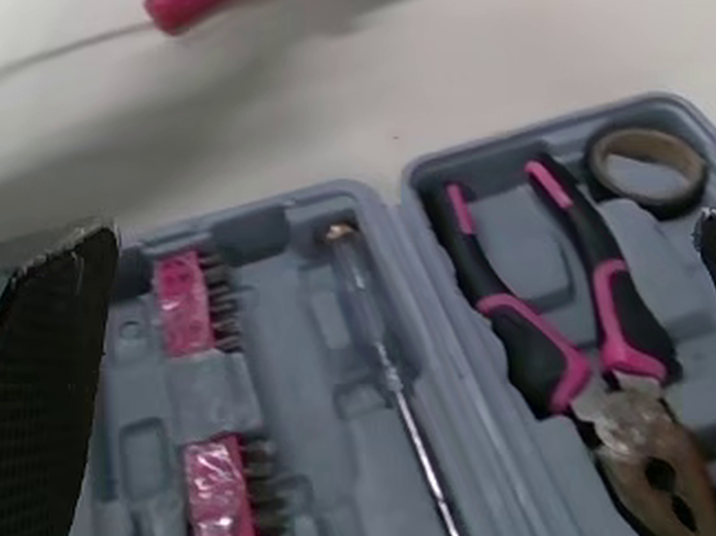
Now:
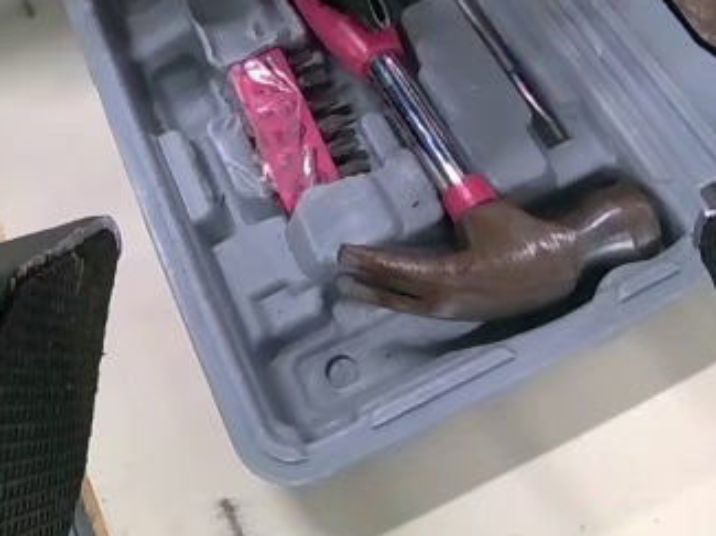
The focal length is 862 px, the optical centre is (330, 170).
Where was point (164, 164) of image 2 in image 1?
[101, 535]
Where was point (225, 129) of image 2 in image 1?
[167, 508]
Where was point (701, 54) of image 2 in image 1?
[619, 520]
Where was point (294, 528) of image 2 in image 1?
out of view
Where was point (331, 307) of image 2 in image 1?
out of view
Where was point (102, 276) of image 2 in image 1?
on the gripper
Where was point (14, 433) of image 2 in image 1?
on the gripper
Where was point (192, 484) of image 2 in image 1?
out of view
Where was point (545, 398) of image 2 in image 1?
out of view
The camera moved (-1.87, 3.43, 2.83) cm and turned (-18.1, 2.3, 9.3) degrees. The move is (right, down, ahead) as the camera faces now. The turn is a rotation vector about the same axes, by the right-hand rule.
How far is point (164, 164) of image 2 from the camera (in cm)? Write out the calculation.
Same point in image 1: (101, 535)
Lens distortion: small
Without the rotation = (101, 535) rotated by (18.1, -2.3, -9.3) degrees = (121, 278)
Parallax in y = 278 - 164 = 114 px
Pixels from centre = 278 - 170 = 108 px
Depth = (focal length · move down - pixels from centre · move ahead) / parallax = (862 · 3.43 - 108 · 2.83) / 114 = (2956.66 - 305.64) / 114 = 2651.02 / 114 = 23.3 cm
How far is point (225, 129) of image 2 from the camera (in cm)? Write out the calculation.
Same point in image 1: (167, 508)
Lens distortion: small
Without the rotation = (167, 508) rotated by (18.1, -2.3, -9.3) degrees = (176, 245)
Parallax in y = 245 - 129 = 116 px
Pixels from centre = 245 - 170 = 75 px
Depth = (focal length · move down - pixels from centre · move ahead) / parallax = (862 · 3.43 - 75 · 2.83) / 116 = (2956.66 - 212.25) / 116 = 2744.41 / 116 = 23.7 cm
